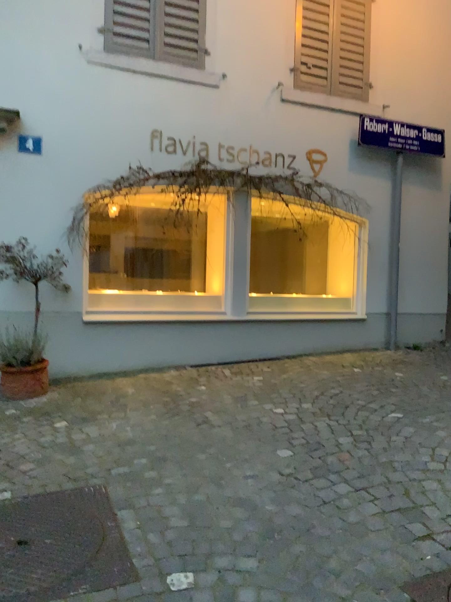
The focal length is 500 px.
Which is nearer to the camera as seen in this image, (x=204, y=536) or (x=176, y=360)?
(x=204, y=536)

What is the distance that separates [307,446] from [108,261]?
282 cm

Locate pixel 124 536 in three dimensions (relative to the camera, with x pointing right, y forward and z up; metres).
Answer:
(-0.43, 2.12, -1.03)

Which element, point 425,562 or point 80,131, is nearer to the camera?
point 425,562

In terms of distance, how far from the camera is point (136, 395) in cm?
399

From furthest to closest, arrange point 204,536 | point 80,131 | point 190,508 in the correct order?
1. point 80,131
2. point 190,508
3. point 204,536

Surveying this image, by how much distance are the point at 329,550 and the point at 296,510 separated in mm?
303

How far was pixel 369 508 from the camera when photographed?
2.36 meters

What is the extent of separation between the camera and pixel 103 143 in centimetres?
468

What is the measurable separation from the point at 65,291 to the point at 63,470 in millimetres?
2260

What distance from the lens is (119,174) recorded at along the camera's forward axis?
4.75 meters

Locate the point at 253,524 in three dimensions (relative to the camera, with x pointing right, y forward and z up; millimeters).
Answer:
(130, 2223, -1024)

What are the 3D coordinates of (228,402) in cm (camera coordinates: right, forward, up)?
(3, 385, -83)

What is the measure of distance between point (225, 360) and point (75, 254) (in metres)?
1.77

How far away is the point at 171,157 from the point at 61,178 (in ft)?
3.51

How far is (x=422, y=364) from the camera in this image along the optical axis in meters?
4.92

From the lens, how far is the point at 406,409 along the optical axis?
11.8ft

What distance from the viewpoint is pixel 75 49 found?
453 centimetres

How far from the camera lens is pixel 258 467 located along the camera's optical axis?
2766mm

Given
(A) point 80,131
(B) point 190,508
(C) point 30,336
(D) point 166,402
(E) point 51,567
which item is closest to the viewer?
(E) point 51,567

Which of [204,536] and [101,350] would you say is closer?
[204,536]

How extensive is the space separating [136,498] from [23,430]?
3.99 ft

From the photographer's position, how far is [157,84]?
4875 millimetres
